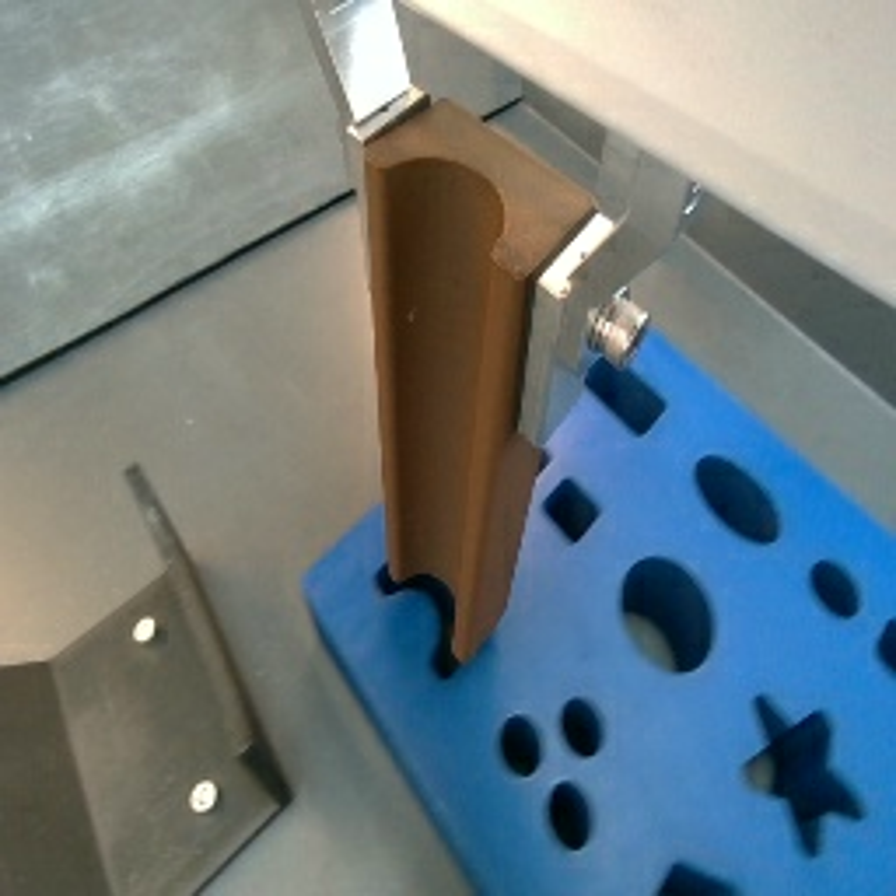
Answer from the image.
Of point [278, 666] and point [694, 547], point [278, 666] is lower.
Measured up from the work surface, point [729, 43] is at 0.25 m.
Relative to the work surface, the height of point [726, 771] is 0.05 m.
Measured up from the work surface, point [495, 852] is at 0.05 m.
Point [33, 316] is 0.02 m above the work surface.
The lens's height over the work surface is 0.28 m.
